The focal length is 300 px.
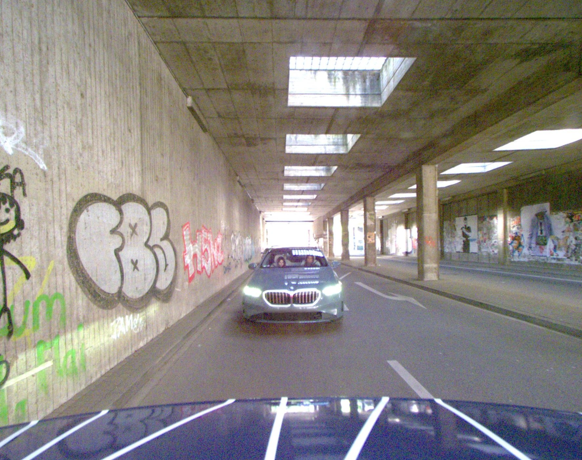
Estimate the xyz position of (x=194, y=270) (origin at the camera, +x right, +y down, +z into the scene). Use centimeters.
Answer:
(-235, 99, 709)

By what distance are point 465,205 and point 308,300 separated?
21527 mm

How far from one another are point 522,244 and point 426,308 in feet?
44.6

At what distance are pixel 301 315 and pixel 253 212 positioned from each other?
18777 millimetres

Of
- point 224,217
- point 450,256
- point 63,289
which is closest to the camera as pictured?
point 63,289

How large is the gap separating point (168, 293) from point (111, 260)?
198 centimetres

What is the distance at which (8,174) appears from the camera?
234 cm

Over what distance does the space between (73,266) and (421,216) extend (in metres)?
10.3

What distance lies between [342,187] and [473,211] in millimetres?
10502

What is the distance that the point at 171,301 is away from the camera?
5.57 m

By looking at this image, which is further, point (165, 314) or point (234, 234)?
point (234, 234)

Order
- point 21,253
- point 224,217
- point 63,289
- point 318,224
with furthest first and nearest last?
point 318,224 → point 224,217 → point 63,289 → point 21,253

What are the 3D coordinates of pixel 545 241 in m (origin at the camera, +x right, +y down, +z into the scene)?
(12.89, 0.64, 15.45)

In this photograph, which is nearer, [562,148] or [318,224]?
[562,148]

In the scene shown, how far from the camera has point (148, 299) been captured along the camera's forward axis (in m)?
4.55

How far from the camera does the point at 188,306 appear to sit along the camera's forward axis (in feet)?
21.7

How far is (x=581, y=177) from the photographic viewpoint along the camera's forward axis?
13676mm

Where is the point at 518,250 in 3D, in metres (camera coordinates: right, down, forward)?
(12.81, 1.20, 17.10)

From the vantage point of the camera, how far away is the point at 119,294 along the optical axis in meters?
3.75

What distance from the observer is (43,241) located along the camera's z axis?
103 inches

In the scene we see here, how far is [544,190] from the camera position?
51.0 feet

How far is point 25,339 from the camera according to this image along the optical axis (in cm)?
237

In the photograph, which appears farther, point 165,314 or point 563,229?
point 563,229
